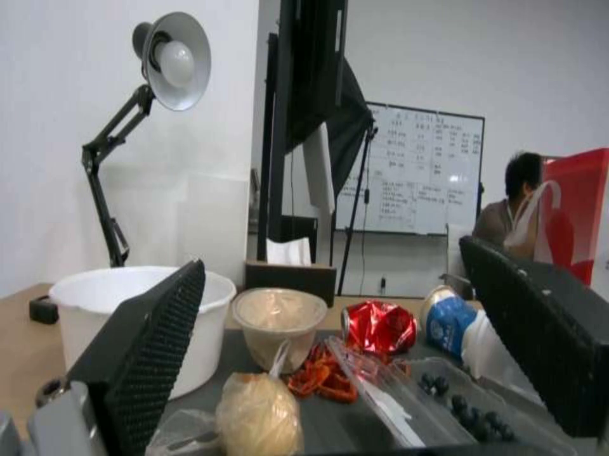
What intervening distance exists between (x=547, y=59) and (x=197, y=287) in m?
3.971

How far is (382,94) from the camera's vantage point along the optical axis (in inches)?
107.79

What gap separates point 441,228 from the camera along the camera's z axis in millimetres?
2934

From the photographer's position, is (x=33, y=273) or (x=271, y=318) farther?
(x=33, y=273)

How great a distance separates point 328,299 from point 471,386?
400 millimetres

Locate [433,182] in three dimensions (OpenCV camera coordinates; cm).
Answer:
(119.4, -35.0, 286.3)

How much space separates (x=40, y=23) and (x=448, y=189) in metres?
2.952

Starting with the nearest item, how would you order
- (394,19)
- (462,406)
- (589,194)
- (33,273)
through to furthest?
(462,406)
(589,194)
(33,273)
(394,19)

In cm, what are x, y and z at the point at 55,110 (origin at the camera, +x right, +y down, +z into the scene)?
(-57.5, -21.0, 69.6)

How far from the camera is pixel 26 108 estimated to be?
2.243ft

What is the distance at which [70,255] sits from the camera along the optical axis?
0.730 m

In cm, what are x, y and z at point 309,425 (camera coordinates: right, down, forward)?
(0.5, 16.3, 34.5)

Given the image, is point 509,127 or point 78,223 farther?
point 509,127

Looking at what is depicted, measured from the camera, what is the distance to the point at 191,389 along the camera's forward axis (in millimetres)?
375

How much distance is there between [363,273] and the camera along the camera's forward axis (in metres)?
3.102

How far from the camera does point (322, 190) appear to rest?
1369 mm

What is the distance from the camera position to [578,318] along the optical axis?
2.74 inches

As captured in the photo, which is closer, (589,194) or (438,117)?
(589,194)

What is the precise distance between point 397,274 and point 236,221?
2.692 meters

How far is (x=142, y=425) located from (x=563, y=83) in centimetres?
410.7

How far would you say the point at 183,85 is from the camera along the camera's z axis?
51.3cm

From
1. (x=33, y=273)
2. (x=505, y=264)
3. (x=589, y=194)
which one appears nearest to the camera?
(x=505, y=264)

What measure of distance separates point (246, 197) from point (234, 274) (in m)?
0.151
